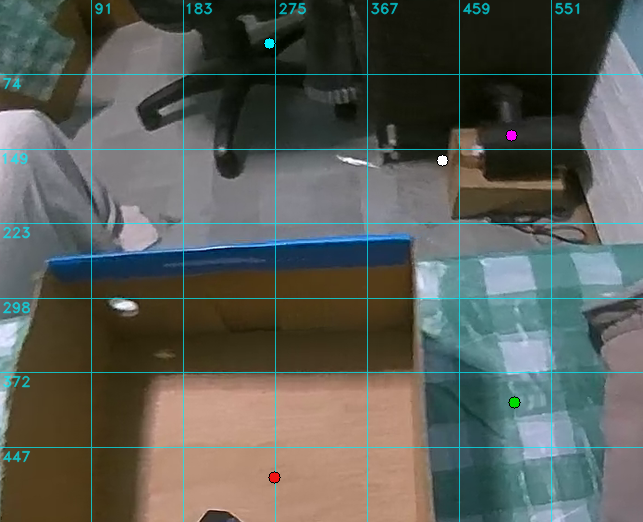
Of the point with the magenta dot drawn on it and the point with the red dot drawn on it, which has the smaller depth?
the point with the red dot drawn on it
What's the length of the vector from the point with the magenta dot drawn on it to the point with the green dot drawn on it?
approximately 89 centimeters
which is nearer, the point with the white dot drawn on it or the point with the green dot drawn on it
the point with the green dot drawn on it
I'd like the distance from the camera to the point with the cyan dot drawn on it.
approximately 149 centimeters
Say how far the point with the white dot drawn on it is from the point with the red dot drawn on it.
approximately 114 centimeters
